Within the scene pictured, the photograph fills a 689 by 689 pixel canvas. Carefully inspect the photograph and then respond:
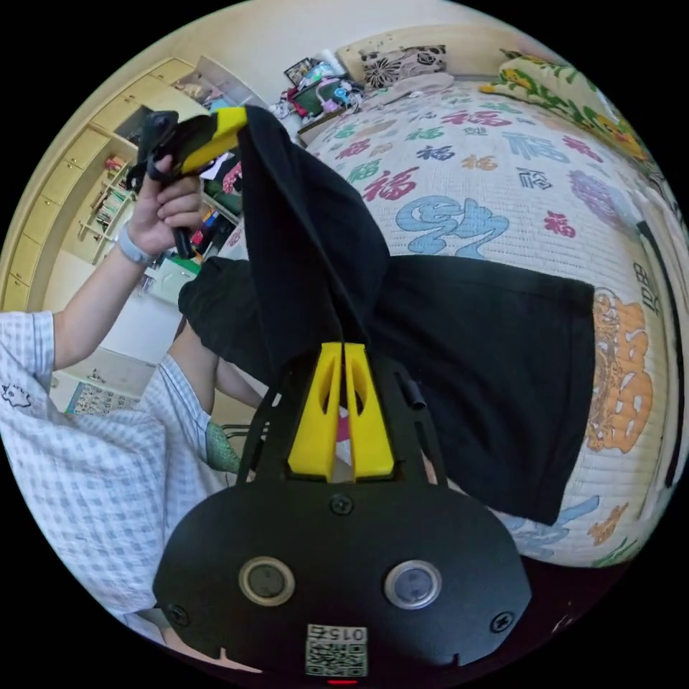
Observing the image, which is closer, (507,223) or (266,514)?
(266,514)

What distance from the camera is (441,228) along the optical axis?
248 mm

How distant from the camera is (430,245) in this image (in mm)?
248

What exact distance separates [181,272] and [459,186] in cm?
277.9

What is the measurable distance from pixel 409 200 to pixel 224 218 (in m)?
2.684

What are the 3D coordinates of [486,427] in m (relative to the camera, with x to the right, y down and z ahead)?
(0.137, 0.077, 0.159)

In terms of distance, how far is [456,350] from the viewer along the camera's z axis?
187 millimetres

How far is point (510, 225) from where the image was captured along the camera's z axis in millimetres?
195

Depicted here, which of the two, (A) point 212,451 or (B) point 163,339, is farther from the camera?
(B) point 163,339

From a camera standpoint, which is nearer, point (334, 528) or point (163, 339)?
point (334, 528)

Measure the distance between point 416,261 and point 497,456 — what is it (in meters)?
0.240

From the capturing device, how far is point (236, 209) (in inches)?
81.55

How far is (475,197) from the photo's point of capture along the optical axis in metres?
0.232

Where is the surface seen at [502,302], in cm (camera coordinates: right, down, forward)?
(16.8, -4.9, 17.6)

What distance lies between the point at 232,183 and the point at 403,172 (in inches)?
63.70

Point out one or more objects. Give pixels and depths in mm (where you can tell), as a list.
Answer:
- printed quilt (459, 165)
- black long pants (488, 359): 172 mm

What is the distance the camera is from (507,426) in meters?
0.150

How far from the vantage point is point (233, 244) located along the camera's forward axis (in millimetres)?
747
